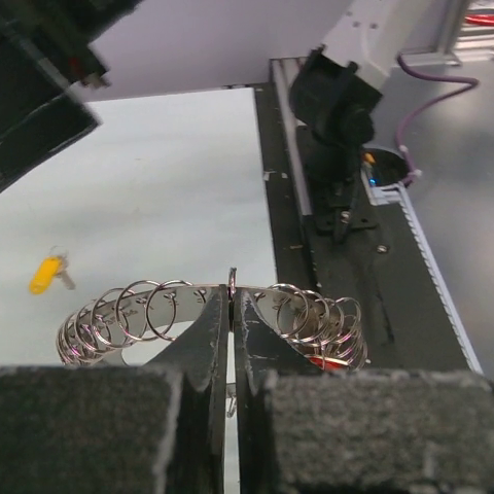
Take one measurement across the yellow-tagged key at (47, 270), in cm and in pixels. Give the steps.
Physical size: about 4.9 cm
Endpoints: (30, 292), (59, 257)
Size in the image = sqrt((59 - 30)^2 + (292 - 257)^2) = 45 px
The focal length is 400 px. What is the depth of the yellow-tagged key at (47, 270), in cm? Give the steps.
Distance from the camera = focal length * physical size / size in the image = 400 * 4.9 / 45 = 43.6 cm
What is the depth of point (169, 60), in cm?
70.3
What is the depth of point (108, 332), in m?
0.185
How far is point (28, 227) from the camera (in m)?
0.503
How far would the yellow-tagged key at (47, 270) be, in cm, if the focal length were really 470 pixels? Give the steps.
Distance from the camera = focal length * physical size / size in the image = 470 * 4.9 / 45 = 51.2 cm
